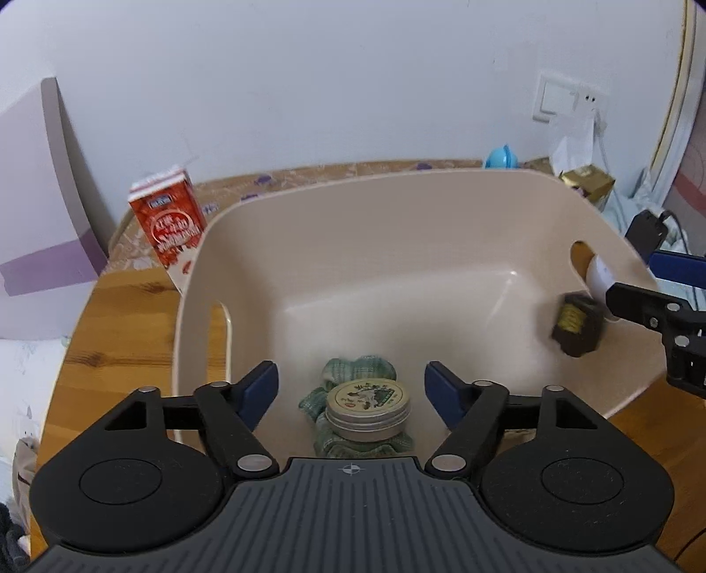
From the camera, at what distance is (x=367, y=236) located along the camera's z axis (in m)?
0.265

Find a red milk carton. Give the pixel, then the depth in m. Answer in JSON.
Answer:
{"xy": [170, 227], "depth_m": 0.260}

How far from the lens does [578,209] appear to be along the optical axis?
0.221 metres

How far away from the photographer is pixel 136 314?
307 mm

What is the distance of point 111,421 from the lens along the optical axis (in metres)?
0.067

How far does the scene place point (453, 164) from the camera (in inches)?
18.90

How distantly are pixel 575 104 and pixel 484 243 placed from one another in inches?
15.42

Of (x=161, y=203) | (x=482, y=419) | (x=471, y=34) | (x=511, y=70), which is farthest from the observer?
(x=511, y=70)

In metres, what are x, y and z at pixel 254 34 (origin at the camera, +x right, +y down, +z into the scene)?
(-0.130, -0.338, 0.324)

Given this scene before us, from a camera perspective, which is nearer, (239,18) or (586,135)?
(239,18)

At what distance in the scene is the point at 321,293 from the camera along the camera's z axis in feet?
0.977

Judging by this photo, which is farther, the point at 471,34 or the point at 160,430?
the point at 471,34

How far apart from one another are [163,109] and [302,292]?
14.74 inches

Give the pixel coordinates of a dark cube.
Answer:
(576, 324)

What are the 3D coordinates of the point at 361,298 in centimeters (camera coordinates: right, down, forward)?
(0.8, 0.8, 30.1)

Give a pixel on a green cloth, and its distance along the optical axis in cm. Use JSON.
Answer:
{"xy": [348, 374], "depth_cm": 22.7}

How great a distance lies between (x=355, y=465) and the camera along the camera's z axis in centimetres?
6.1

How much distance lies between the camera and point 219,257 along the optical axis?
21.4cm

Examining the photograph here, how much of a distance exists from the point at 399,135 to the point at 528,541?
507 millimetres

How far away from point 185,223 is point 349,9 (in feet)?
1.117

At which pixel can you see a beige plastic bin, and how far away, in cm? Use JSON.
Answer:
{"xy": [397, 211], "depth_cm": 25.4}

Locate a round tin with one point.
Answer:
(367, 403)
